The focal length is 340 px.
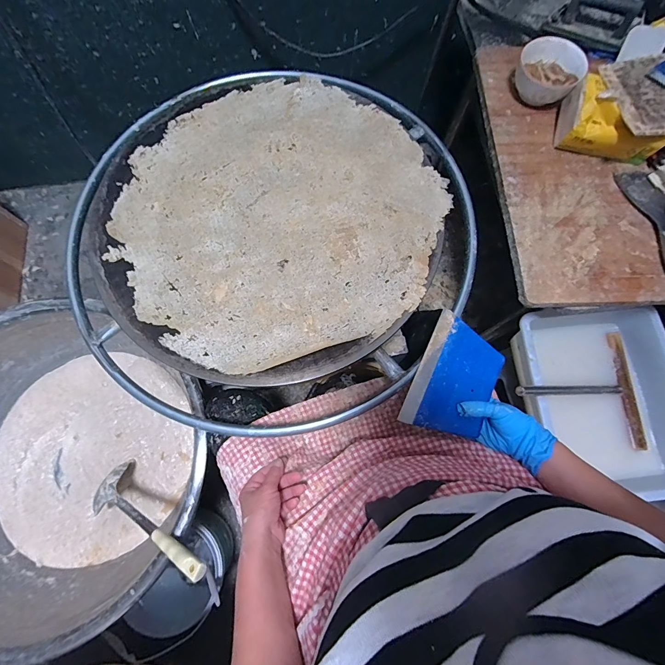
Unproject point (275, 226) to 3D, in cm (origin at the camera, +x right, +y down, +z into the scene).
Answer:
(-9.5, -17.5, 56.3)

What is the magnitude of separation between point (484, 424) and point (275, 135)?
60.5cm

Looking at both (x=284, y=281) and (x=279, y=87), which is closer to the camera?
(x=284, y=281)

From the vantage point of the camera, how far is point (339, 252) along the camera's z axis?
1.800 ft

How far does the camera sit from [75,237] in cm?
60.5

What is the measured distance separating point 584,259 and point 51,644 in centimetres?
105.2

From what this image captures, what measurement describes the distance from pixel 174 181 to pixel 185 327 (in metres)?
0.27

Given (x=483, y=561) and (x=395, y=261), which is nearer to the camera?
(x=483, y=561)

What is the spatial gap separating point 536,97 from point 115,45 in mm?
985

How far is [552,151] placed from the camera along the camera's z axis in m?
0.63

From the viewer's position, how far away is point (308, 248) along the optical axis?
55.0 centimetres

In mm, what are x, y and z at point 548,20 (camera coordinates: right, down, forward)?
(475, -685, 748)

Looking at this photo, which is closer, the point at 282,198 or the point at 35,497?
the point at 282,198

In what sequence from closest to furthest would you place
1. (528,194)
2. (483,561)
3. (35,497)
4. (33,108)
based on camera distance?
(483,561)
(528,194)
(35,497)
(33,108)

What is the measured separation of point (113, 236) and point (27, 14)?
2.290 ft

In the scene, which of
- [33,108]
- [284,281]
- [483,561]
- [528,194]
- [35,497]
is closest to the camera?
[483,561]

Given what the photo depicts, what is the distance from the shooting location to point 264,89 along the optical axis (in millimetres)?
645

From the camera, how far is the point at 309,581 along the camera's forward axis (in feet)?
1.38

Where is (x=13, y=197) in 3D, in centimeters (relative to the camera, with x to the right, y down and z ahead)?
(-112.8, -47.5, 120.2)

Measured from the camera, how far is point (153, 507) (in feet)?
2.41

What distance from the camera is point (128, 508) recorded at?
2.107 ft

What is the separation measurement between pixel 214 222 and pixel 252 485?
0.42 meters

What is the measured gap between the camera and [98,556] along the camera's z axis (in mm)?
717
